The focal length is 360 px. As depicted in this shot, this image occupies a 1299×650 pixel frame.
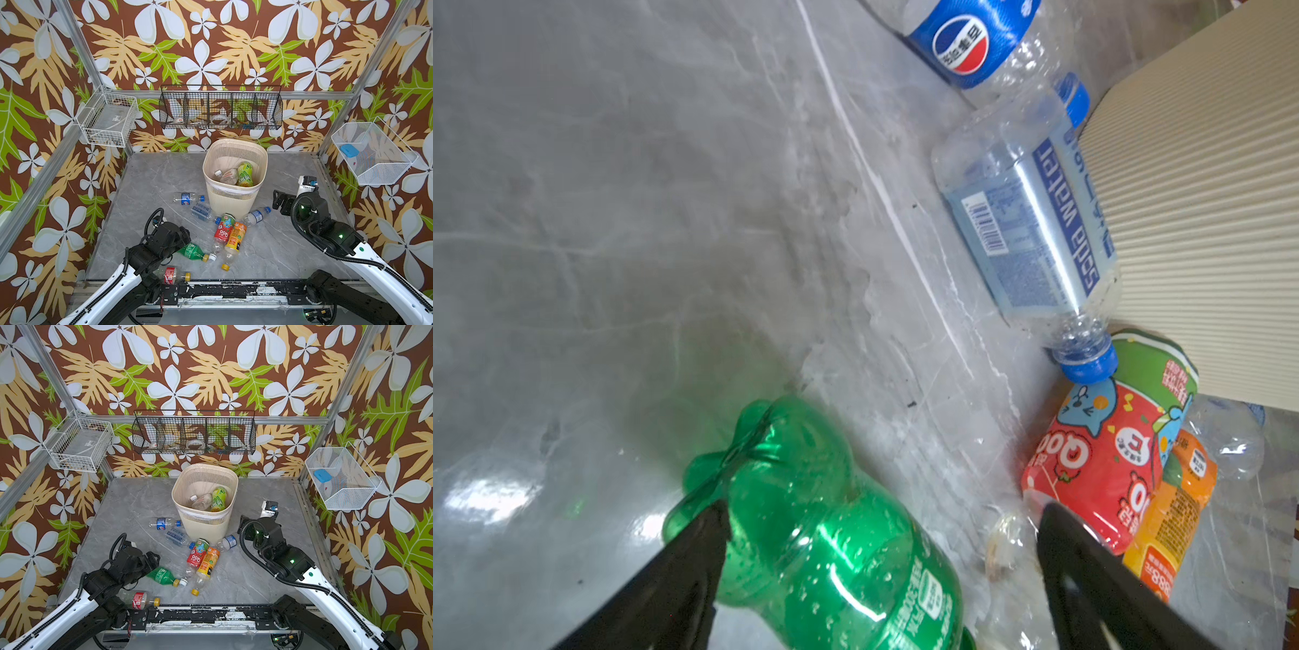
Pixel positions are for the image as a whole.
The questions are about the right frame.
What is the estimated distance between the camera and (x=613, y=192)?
138 mm

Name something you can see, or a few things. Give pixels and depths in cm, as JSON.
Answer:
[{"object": "green bottle", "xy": [813, 535], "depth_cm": 11.7}]

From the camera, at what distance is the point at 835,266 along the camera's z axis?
177 millimetres

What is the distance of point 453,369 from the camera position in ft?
0.393

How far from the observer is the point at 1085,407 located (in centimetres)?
21.6

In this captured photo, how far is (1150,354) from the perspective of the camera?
216mm

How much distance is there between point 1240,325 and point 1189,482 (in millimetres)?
99

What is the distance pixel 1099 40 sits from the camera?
10.99 inches

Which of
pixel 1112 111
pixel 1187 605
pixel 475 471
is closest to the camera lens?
pixel 475 471

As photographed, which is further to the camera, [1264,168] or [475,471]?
[1264,168]

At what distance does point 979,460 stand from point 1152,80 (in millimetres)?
265

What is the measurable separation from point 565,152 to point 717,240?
0.055 meters

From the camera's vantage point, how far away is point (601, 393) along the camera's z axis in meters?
0.137

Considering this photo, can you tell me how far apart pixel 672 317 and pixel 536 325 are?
4.1cm

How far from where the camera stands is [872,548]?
124 mm

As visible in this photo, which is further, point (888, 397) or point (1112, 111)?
point (1112, 111)

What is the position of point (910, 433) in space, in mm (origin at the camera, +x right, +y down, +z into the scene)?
(25, 54, 197)

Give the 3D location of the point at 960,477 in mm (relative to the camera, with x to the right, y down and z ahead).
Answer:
(56, 84, 212)
